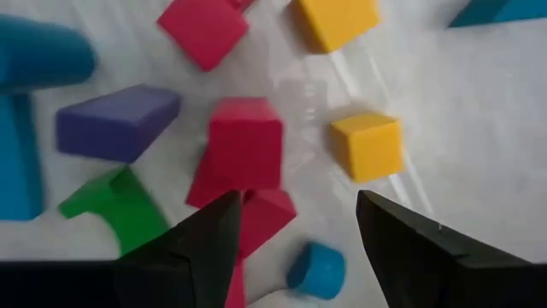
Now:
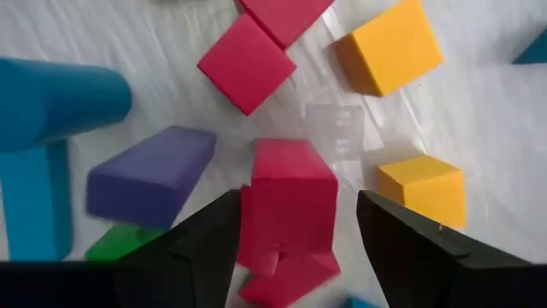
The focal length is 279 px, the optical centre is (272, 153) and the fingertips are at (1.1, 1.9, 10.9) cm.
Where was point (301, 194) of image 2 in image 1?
[253, 136]
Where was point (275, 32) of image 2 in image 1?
out of view
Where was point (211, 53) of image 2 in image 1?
[171, 9]
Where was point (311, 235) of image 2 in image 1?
[264, 171]
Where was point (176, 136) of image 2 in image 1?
[141, 91]
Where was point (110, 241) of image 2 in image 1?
[84, 194]
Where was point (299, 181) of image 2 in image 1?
[251, 125]
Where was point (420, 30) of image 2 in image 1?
out of view
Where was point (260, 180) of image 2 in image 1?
[215, 124]
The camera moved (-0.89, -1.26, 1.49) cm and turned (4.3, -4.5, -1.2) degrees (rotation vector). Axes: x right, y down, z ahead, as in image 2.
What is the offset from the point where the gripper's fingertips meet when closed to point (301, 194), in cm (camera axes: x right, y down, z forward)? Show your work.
Same point in image 1: (253, 136)
Lens distortion: small
With the camera's turn undone = (253, 136) rotated by (-4.3, 4.5, 1.2) degrees = (275, 157)
Disparity in y = 157 − 194 = -37 px
Pixels from centre = 157 − 153 = 4 px
Depth = (focal length × move down − pixels from centre × move ahead) ÷ disparity = (279 × (-1.26) − 4 × 1.49) ÷ (-37) = (-351.54 − 5.96) ÷ (-37) = -357.5 ÷ (-37) = 9.7 cm
Right of the camera = (x − centre x) × depth ÷ focal length = (301 − 272) × 9.7 ÷ 279 = 1.0 cm
Down from the camera = (y − centre y) × depth ÷ focal length = (194 − 153) × 9.7 ÷ 279 = 1.4 cm
From the fingertips = (right, down, depth) − fingertips = (1.0, 1.4, 9.7) − (1.1, 1.9, 10.9) = (-0.1, -0.5, -1.2) cm
Between the fingers? yes
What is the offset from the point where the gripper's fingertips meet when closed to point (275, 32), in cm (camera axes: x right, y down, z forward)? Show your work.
Same point in image 1: out of view, so can't triangulate
Depth ≈ 11.1 cm
Right of the camera = (x − centre x) × depth ÷ focal length = (275 − 272) × 11.1 ÷ 279 = 0.1 cm
Down from the camera = (y − centre y) × depth ÷ focal length = (32 − 153) × 11.1 ÷ 279 = -4.8 cm
From the fingertips = (right, down, depth) − fingertips = (0.1, -4.8, 11.1) − (1.1, 1.9, 10.9) = (-1.0, -6.7, 0.2) cm
Between the fingers? no
